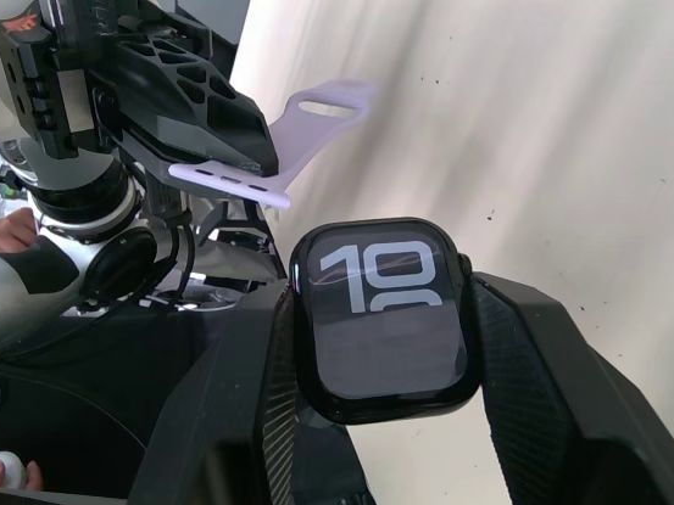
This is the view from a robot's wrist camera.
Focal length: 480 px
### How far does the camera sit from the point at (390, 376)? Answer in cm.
~8.7 centimeters.

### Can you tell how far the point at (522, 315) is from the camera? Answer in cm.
~7.5 centimeters.

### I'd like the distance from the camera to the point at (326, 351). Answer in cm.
~9.0 centimeters.

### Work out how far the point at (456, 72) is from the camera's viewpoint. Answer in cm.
~21.3 centimeters.

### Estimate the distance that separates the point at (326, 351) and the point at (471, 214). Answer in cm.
~12.1 centimeters.

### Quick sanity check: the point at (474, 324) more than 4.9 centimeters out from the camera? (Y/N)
Y.

